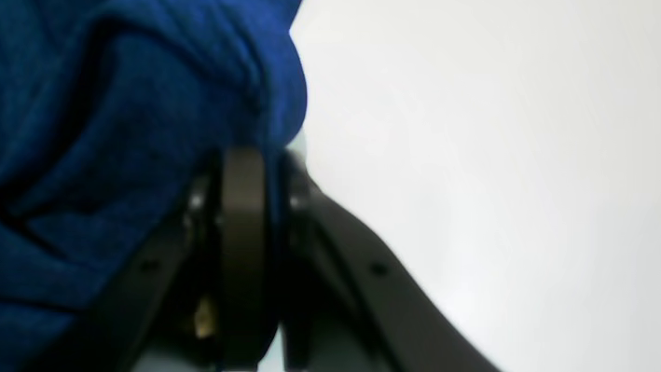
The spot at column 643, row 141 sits 6.2 inches from the camera.
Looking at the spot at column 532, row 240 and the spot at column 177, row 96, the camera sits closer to the spot at column 177, row 96.
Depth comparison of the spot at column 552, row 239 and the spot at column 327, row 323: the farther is the spot at column 552, row 239.
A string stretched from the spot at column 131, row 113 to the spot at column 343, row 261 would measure 2.6 inches.
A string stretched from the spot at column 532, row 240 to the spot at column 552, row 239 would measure 0.2 inches.
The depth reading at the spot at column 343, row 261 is 3.2 inches.
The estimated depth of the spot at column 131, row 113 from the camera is 4.6 inches.
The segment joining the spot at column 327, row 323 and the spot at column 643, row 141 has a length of 4.7 inches.
